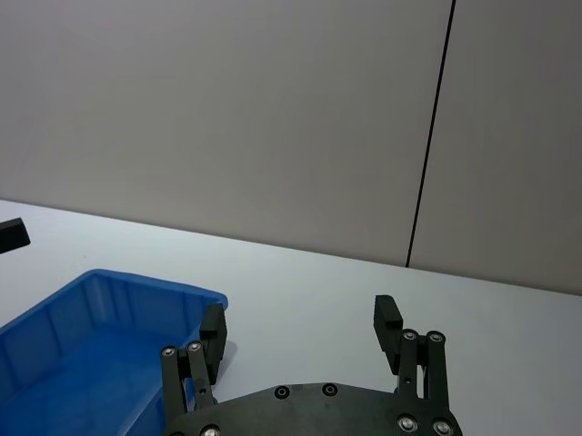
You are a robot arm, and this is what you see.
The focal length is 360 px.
Operator: How far does the surface at (277,280) lie from the point of view of this shot? Round it. Reply in plain English.
Robot: It's roughly 52 cm from the lens.
Operator: So how far away from us is the surface at (138,53) in this picture? Round it. Reply in plain English.
Robot: It's about 55 cm away.
Operator: Give me the difference in range between the surface at (222,219) and the surface at (465,280), the first being farther. Round it. Reply in plain English.
Robot: Just about 10 cm.
Operator: How distant is the surface at (465,280) from the surface at (277,280)? Round it. Reply in plain English.
Robot: Somewhere around 28 cm.
